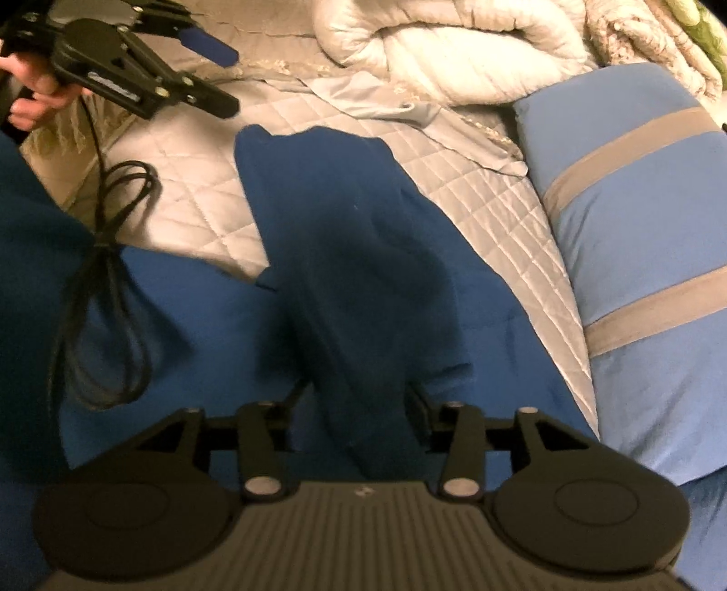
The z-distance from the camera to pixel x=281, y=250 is 19.1 cm.
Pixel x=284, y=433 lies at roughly 8.4 cm from the camera.
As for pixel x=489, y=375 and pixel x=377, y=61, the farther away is pixel x=377, y=61.
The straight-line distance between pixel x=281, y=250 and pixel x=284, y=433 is 12.8 cm.
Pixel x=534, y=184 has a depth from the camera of 44.0 cm.
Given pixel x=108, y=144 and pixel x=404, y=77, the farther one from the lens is pixel x=404, y=77.
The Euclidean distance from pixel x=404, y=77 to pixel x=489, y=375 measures 42.3 cm.
